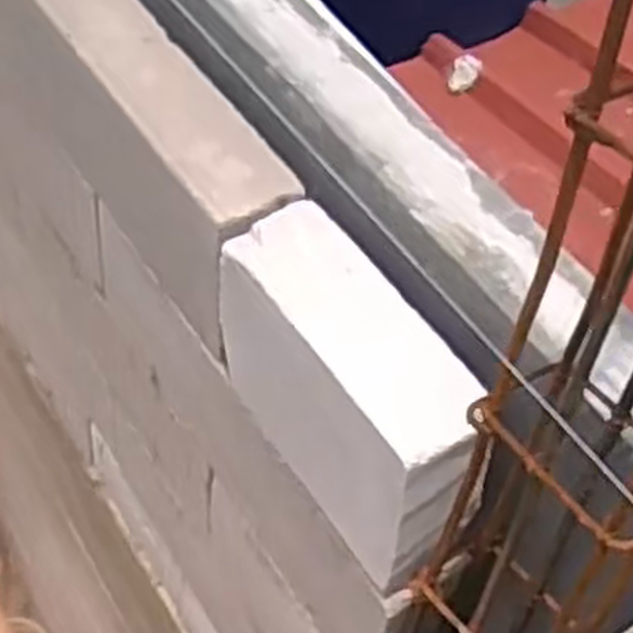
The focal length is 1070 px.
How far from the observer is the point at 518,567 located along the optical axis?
91.8 cm

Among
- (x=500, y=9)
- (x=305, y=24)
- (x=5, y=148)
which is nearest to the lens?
(x=305, y=24)

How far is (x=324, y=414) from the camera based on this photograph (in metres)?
0.92

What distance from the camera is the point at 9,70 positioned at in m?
1.40

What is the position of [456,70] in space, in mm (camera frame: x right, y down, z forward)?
(232, -408, 1769)

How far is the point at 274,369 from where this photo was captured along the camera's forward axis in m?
0.99

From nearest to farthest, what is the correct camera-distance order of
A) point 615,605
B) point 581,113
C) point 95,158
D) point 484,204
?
1. point 581,113
2. point 615,605
3. point 484,204
4. point 95,158

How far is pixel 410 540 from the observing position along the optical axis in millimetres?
872

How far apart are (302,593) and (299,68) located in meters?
0.55

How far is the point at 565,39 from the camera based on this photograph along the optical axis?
1975 millimetres

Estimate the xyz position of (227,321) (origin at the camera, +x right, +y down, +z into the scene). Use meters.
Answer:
(-0.087, 0.005, 1.035)

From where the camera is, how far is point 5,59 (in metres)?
1.40

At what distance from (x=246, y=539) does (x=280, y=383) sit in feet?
1.09

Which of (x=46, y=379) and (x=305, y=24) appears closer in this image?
(x=305, y=24)

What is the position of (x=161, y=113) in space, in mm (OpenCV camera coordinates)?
(-152, -200, 1048)

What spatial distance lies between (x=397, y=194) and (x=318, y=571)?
0.40 meters

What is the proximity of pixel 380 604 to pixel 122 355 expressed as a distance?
1.858 feet

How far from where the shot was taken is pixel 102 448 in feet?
5.74

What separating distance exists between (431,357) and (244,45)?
40.0 centimetres

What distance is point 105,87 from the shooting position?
3.513ft

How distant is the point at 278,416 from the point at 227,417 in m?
0.13

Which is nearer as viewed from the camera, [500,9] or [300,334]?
[300,334]
